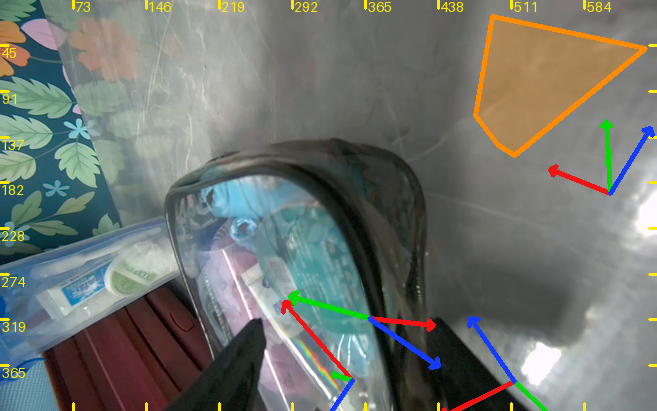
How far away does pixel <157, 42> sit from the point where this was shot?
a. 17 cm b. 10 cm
a.

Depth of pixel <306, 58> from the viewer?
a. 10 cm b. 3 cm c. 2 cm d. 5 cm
a.

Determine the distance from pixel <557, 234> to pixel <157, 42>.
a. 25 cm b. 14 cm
a.

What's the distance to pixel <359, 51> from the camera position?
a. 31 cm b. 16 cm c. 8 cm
c.

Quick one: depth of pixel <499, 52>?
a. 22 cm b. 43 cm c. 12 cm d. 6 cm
d.

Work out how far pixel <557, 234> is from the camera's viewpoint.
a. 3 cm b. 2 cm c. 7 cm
c.

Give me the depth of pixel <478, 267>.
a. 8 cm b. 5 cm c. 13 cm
a.

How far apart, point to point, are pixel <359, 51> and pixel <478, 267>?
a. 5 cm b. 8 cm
b.

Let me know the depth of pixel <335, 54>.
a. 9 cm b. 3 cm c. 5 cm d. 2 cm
a.

